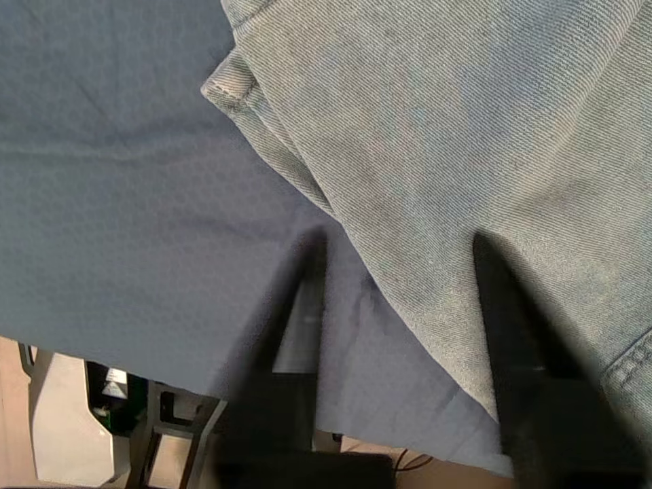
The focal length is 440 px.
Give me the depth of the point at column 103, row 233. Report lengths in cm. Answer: roughly 26.8 cm
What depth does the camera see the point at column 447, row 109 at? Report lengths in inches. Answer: roughly 7.3 in
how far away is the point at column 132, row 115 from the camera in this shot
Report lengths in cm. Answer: roughly 23.1 cm
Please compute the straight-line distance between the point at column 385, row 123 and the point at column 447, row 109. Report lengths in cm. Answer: roughly 2.7 cm
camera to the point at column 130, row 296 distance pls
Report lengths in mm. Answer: roughly 290 mm
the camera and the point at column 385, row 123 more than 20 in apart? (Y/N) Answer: N
